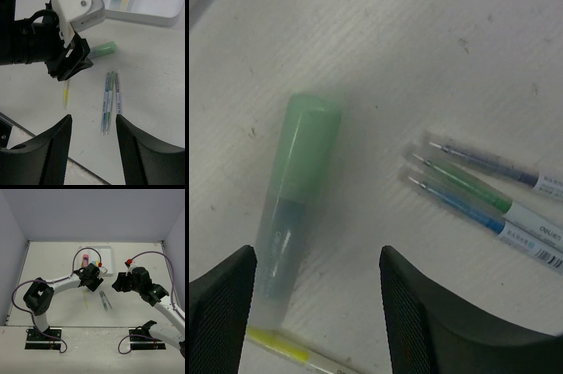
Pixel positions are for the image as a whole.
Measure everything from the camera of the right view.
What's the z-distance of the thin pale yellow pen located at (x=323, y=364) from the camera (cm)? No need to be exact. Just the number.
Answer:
20
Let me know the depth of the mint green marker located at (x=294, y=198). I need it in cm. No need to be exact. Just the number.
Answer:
17
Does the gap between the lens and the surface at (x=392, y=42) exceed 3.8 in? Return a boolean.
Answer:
True
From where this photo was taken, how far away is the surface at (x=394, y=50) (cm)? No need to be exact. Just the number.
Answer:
17
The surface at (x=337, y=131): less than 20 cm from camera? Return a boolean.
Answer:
True
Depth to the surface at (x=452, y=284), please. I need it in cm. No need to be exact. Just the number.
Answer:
20
